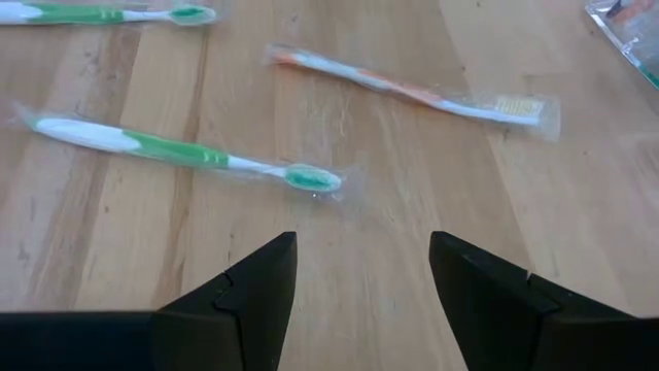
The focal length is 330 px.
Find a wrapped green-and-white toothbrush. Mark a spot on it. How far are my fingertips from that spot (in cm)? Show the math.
Where the fingertips would meet: at (363, 244), depth ~ 10.9 cm
Wrapped green-and-white toothbrush: at (185, 155), depth ~ 19.0 cm
Ahead = object depth - fingertip depth = 19.0 - 10.9 = 8.1 cm
Right of the fingertips ~ -9.4 cm
Down from the fingertips ~ -3.7 cm
Distance = sqrt(ahead**2 + right**2 + down**2) = sqrt(8.1**2 + (-9.4)**2 + (-3.7)**2) = 12.9 cm
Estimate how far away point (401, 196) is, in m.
0.196
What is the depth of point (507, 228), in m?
0.192
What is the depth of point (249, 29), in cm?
24.9
